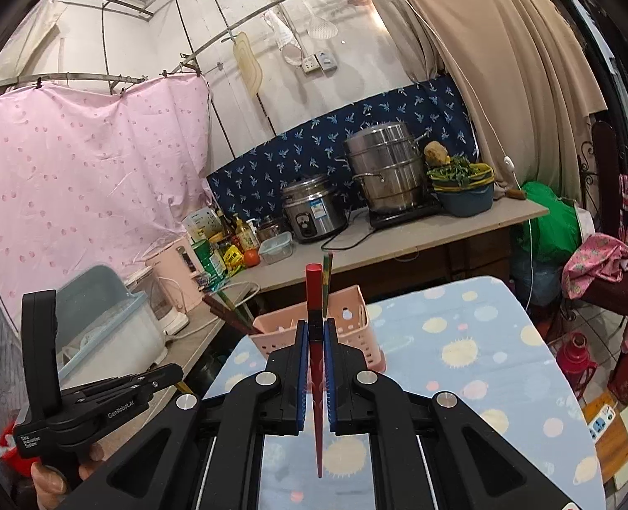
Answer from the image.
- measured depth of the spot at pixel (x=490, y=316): 15.1 inches
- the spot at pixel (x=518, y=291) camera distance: 34.5 inches
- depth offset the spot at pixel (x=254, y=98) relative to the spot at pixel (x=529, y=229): 21.5 inches
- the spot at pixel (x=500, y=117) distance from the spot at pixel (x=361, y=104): 26.6 inches
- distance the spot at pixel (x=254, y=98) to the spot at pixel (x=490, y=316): 58.9 inches
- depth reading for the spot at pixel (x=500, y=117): 31.8 inches
